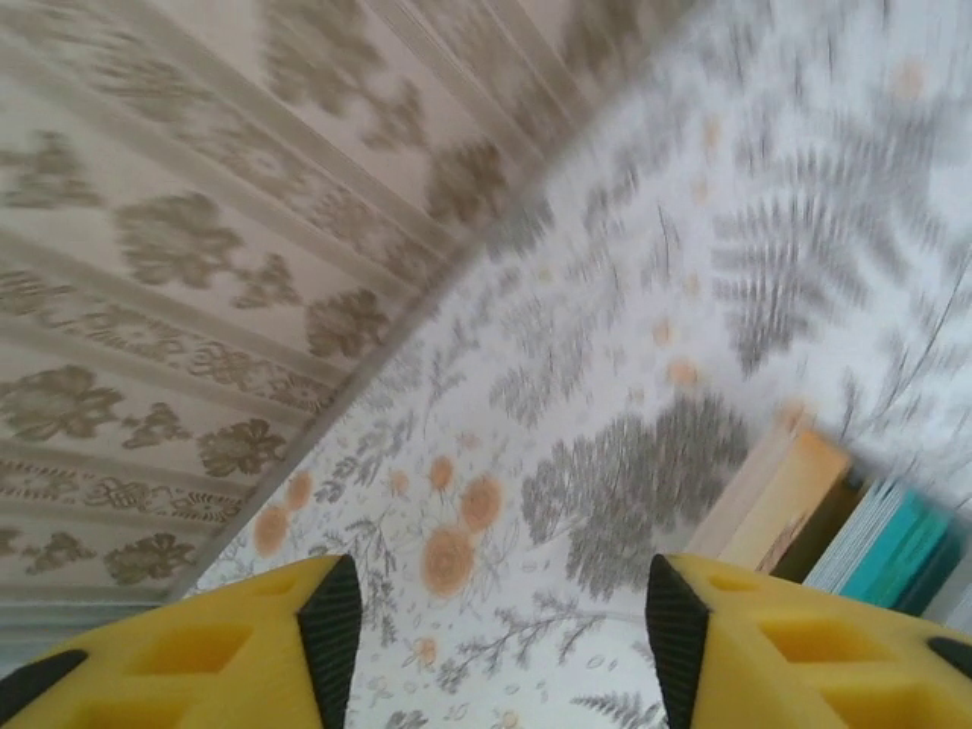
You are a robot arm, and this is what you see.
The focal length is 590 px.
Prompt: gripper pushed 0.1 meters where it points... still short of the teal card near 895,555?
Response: no

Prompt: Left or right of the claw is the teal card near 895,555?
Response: right

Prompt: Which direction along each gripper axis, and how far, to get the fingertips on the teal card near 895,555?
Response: right by 0.133 meters, down by 0.070 meters, forward by 0.079 meters

